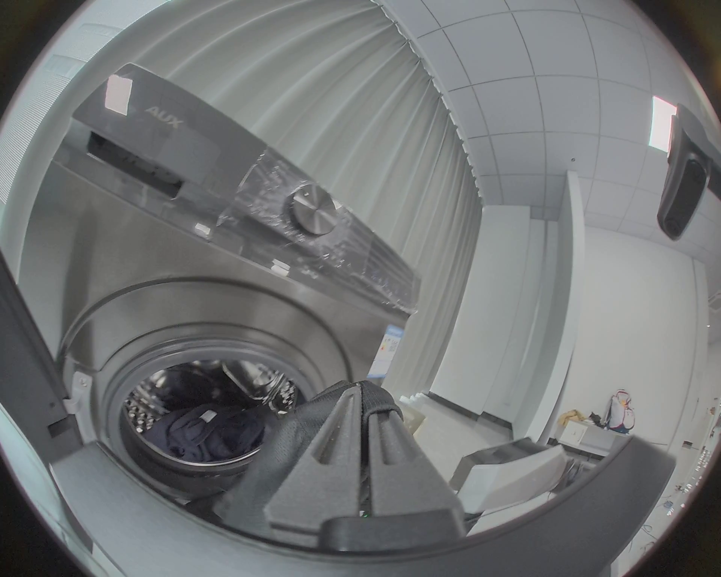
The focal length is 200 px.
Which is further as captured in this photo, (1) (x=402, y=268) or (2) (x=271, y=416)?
(2) (x=271, y=416)

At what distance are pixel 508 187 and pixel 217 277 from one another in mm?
3166

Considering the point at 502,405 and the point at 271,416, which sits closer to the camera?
the point at 271,416

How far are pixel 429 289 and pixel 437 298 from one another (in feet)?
0.716

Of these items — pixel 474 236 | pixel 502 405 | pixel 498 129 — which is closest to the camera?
pixel 498 129

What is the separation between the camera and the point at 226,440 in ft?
1.107

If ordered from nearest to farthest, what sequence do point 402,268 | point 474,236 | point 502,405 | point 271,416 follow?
point 402,268
point 271,416
point 502,405
point 474,236

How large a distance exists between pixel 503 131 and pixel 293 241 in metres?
2.483

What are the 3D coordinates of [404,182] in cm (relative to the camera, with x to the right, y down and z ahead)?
(28.8, -68.0, 114.1)

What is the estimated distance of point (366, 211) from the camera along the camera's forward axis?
38.14 inches

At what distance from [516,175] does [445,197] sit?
1322mm

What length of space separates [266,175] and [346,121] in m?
0.905

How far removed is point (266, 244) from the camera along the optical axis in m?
0.184

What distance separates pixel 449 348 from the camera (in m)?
2.263

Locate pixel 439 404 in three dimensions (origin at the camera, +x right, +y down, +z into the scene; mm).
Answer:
(976, 1417, 2066)

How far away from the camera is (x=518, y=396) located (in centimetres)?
172.4

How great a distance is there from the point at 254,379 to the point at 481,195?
3.354 m

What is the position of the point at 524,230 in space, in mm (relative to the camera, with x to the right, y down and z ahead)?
(2274, -793, 2131)

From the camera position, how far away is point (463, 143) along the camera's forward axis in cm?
177.7

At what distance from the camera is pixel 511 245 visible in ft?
7.196

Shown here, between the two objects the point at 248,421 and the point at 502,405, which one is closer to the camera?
the point at 248,421

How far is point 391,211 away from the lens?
3.603 feet

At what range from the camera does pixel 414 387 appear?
191.2 centimetres
